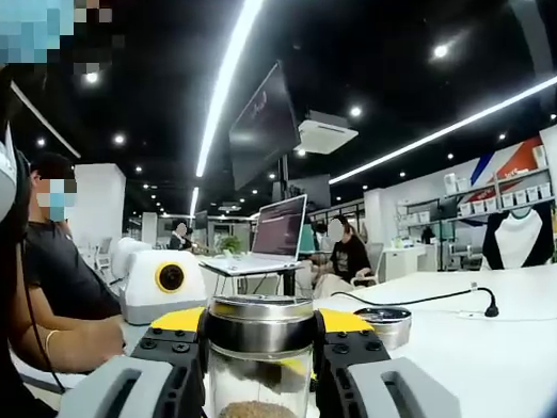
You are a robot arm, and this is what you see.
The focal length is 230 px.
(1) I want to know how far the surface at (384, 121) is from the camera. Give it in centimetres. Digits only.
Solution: 339.7
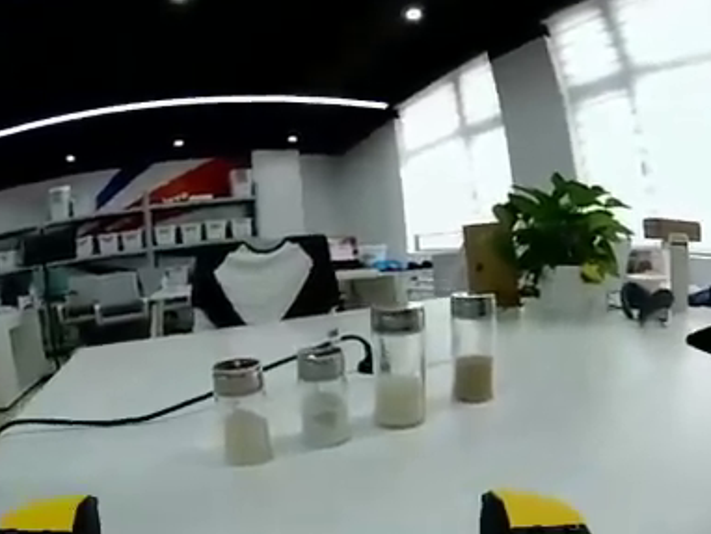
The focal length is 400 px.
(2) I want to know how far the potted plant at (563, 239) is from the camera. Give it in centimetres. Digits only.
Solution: 90.4
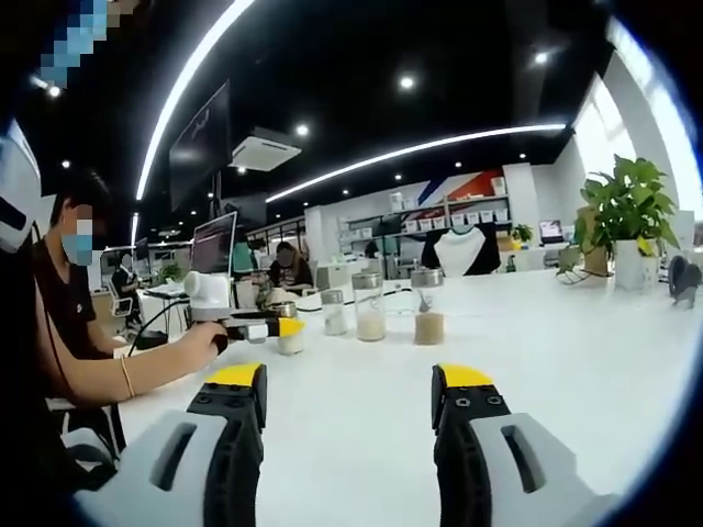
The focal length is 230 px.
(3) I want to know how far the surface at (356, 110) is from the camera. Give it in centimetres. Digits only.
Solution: 278.5
